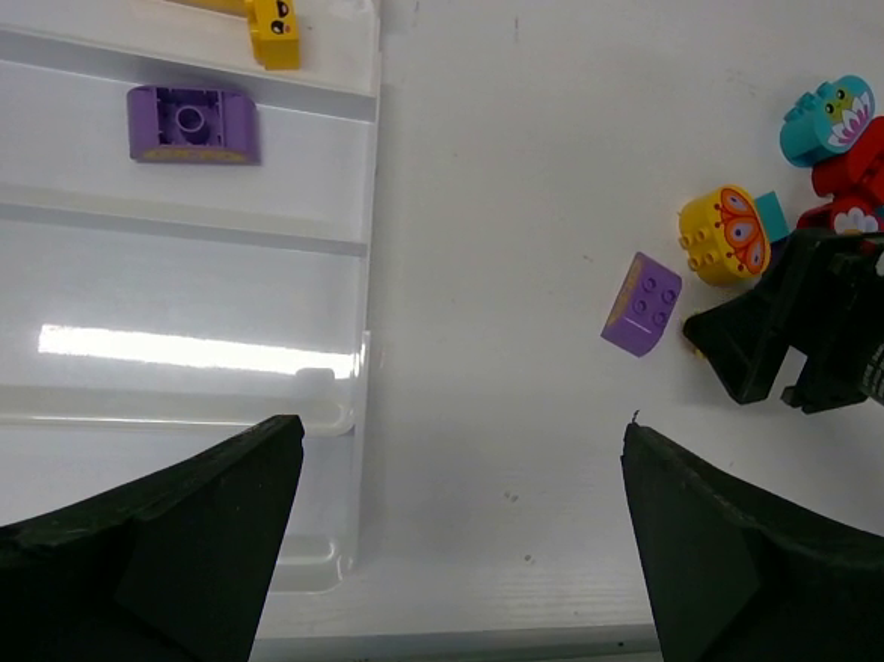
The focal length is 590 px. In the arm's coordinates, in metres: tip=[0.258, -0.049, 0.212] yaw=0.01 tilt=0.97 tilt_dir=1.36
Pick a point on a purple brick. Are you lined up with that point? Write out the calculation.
Purple brick: pixel (649, 294)
Where the gripper would land if lowered vertically: (368, 414)
Gap right in the picture ~ 0.173 m
Gap up in the picture ~ 0.075 m
Picture right, in the arm's axes = (cos(yaw), sin(yaw)) = (cos(0.01), sin(0.01)) = (1.000, 0.010)
Picture up, in the arm's axes = (-sin(yaw), cos(yaw)) = (-0.010, 1.000)
Move = gap right * picture right + gap up * picture up = 0.173 * (1.000, 0.010) + 0.075 * (-0.010, 1.000) = (0.172, 0.077) m
Goal = tip + move = (0.258, -0.049) + (0.172, 0.077) = (0.430, 0.028) m
Length of the move = sqrt(0.172**2 + 0.077**2) = 0.188 m
Lined up (within 0.02 m)? 0.188 >= 0.02, so no
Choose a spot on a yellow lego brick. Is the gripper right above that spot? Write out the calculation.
Yellow lego brick: pixel (726, 245)
Where the gripper would land if lowered vertically: (368, 414)
Gap right in the picture ~ 0.222 m
Gap up in the picture ~ 0.109 m
Picture right, in the arm's axes = (cos(yaw), sin(yaw)) = (cos(0.01), sin(0.01)) = (1.000, 0.010)
Picture up, in the arm's axes = (-sin(yaw), cos(yaw)) = (-0.010, 1.000)
Move = gap right * picture right + gap up * picture up = 0.222 * (1.000, 0.010) + 0.109 * (-0.010, 1.000) = (0.221, 0.111) m
Goal = tip + move = (0.258, -0.049) + (0.221, 0.111) = (0.479, 0.062) m
Length of the move = sqrt(0.221**2 + 0.111**2) = 0.247 m
Lined up (within 0.02 m)? 0.247 >= 0.02, so no
